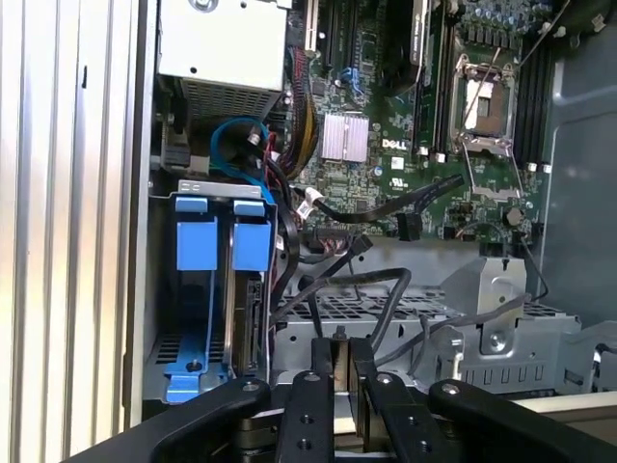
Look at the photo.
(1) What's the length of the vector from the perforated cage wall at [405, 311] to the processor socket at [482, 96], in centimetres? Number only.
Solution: 24.1
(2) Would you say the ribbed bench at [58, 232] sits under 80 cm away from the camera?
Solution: yes
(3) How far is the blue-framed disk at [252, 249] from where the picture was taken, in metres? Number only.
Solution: 0.214
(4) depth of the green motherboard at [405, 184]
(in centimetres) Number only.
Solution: 38.5
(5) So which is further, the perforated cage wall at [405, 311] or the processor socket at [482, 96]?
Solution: processor socket
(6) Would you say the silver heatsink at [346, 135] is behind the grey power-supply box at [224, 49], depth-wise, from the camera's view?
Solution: yes
